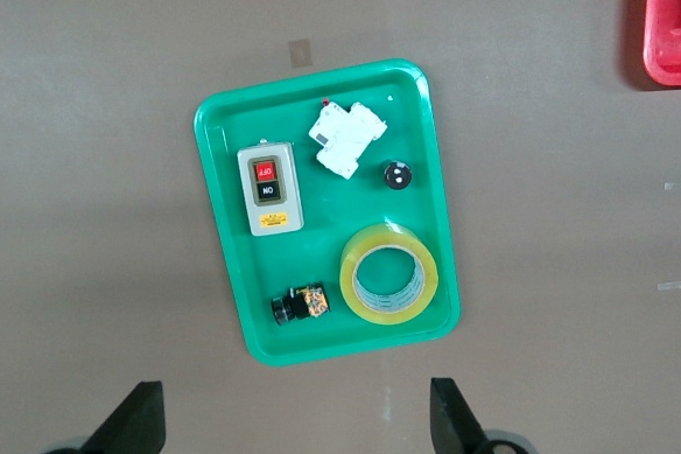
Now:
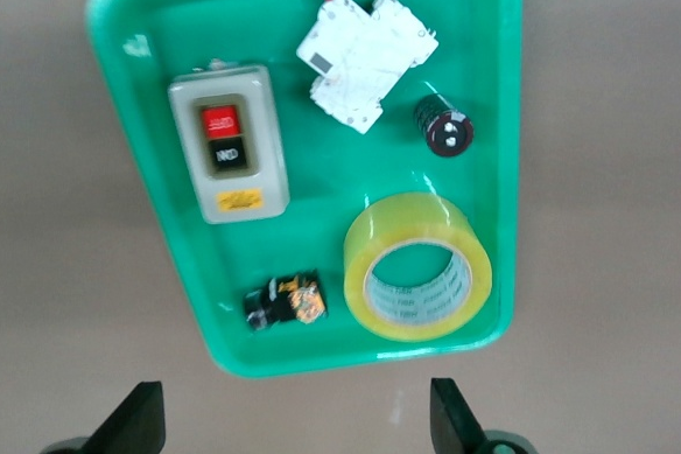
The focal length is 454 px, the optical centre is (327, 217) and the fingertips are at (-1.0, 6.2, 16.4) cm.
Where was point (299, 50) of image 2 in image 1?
[309, 132]
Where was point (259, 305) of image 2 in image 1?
[282, 305]
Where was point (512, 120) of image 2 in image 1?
[436, 169]
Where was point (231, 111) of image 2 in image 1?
[271, 165]
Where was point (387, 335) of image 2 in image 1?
[371, 319]
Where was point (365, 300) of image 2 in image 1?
[355, 292]
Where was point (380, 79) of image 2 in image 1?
[356, 147]
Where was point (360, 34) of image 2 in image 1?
[343, 122]
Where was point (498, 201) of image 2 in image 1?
[435, 221]
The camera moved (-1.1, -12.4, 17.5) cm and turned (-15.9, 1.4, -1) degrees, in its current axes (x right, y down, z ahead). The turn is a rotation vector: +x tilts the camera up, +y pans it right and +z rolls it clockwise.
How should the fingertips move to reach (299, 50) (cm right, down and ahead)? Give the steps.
In image 1: (309, 132)
Lens distortion: small
With the camera's turn undone = (309, 132) rotated by (15.9, -1.4, 1) degrees = (298, -10)
Shift in y = -10 − 50 = -60 px
Pixels from centre = -10 − 217 = -227 px
Depth = (focal length × move down − pixels from centre × move ahead) / shift = (454 × (-12.4) − (-227) × 17.5) / (-60) = (-5629.6 − (-3972.5)) / (-60) = -1657.1 / (-60) = 27.6 cm
Right of the camera = (x − centre x) × depth / focal length = (299 − 327) × 27.6 / 454 = -1.7 cm
Down from the camera = (y − centre y) × depth / focal length = (50 − 217) × 27.6 / 454 = -10.2 cm
From the fingertips = (right, down, depth) − fingertips = (-1.7, -10.2, 27.6) − (-1.0, 6.2, 16.4) = (-0.7, -16.4, 11.2) cm
Is that point where the fingertips would close? no
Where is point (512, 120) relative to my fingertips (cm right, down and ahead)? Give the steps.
In image 1: (436, 169)
Lens distortion: small
With the camera's turn undone = (436, 169) rotated by (15.9, -1.4, 1) degrees = (434, 37)
Shift in y = 37 − 120 = -83 px
Pixels from centre = 37 − 217 = -180 px
Depth = (focal length × move down − pixels from centre × move ahead) / shift = (454 × (-12.4) − (-180) × 17.5) / (-83) = (-5629.6 − (-3150)) / (-83) = -2479.6 / (-83) = 29.9 cm
Right of the camera = (x − centre x) × depth / focal length = (512 − 327) × 29.9 / 454 = 12.2 cm
Down from the camera = (y − centre y) × depth / focal length = (120 − 217) × 29.9 / 454 = -6.4 cm
From the fingertips = (right, down, depth) − fingertips = (12.2, -6.4, 29.9) − (-1.0, 6.2, 16.4) = (13.2, -12.6, 13.5) cm
Is that point where the fingertips would close? no
